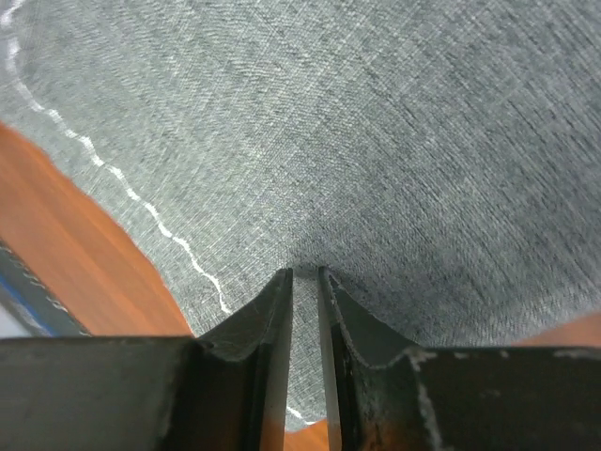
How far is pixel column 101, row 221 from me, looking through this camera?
21.0cm.
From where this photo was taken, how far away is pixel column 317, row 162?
12.3cm.
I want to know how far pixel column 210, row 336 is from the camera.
8.2cm.
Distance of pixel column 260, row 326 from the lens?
8.8cm.
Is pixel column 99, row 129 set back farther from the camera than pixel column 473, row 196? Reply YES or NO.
YES.
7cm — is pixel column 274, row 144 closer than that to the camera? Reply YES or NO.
NO.
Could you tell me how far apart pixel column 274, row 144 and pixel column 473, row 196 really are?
6.6cm.
